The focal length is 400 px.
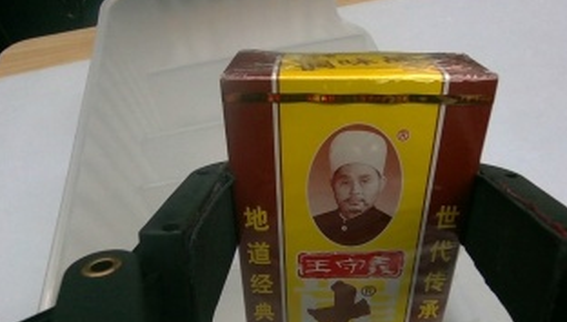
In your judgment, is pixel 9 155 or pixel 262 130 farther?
pixel 9 155

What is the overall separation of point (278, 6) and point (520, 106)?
6.99 inches

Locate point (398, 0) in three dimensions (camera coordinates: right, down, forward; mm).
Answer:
(109, -150, 364)

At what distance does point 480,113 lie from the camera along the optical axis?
0.262 ft

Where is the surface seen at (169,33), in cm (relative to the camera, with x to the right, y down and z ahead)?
(-6.6, -7.5, 23.9)

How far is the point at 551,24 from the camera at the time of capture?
320 mm

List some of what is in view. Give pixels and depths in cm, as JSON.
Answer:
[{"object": "tray", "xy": [200, 50], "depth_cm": 24.9}]

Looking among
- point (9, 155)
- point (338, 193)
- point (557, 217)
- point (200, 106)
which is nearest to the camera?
point (557, 217)

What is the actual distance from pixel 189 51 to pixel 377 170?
19.3 cm

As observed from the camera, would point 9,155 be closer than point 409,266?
No

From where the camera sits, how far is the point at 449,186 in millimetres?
86

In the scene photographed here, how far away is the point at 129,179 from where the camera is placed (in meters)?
0.176

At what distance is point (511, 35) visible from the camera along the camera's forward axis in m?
0.315

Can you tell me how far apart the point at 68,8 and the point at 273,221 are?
61.84 inches

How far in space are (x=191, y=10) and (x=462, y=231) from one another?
201 millimetres

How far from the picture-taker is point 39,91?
321 mm

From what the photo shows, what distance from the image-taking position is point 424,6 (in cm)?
35.4

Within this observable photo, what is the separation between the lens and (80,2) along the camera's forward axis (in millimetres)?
1447
